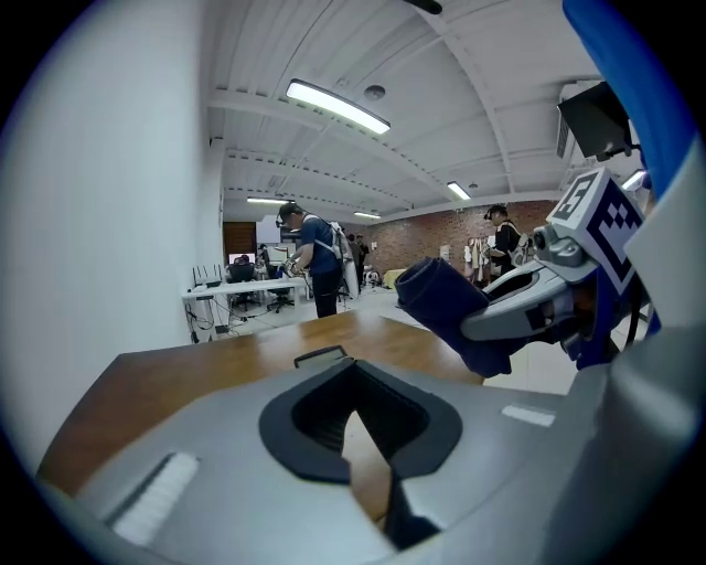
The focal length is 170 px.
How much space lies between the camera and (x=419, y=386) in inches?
2.75

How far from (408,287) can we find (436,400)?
10.9cm

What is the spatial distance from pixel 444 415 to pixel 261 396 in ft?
0.253

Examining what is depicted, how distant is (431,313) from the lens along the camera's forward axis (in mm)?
149

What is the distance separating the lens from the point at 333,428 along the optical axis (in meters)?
0.076

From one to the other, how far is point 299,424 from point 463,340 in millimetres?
158

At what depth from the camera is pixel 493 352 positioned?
0.417 feet

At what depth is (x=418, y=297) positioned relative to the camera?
0.148 meters

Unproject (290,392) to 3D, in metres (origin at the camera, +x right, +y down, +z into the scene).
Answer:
(-0.029, 0.051, 0.065)

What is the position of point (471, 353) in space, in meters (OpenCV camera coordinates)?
(0.119, 0.074, 0.141)

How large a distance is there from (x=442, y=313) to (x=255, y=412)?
0.514 ft

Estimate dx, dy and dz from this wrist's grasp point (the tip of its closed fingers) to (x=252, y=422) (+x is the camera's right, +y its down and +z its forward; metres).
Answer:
(-0.046, -0.001, -0.065)

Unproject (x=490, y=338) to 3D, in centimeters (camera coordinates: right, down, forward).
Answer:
(12.3, 5.2, 12.2)

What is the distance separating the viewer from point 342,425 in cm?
8.4

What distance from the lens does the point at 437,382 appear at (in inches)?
2.79

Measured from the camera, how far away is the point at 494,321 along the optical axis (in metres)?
0.117

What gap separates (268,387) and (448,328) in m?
0.156

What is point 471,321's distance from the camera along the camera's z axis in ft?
0.433
